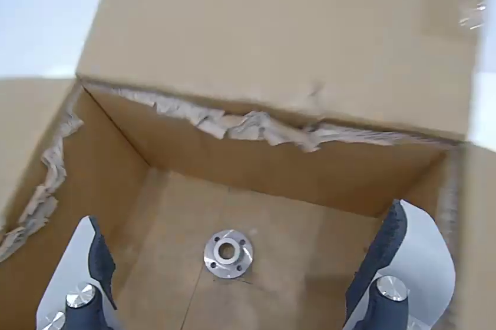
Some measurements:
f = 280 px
A gripper closing on the round metal flange needs an opening of about 56 millimetres.
The open cardboard box lies at roughly 204 millimetres from the camera.
Between the round metal flange @ (227, 252) and the open cardboard box @ (295, 73), the distance is 203 millimetres.
